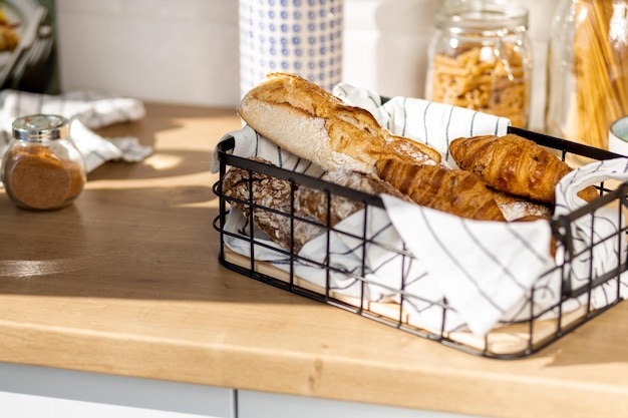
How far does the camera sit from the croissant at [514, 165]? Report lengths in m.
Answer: That's 1.211 m.
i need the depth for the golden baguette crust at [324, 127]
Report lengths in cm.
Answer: 125.1 cm, roughly.
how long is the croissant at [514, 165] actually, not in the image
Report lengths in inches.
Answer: Maybe 5.2 in.
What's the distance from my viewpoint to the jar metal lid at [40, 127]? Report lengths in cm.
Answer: Somewhere near 136.4 cm.
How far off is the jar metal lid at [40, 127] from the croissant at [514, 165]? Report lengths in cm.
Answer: That's roughly 45.7 cm.
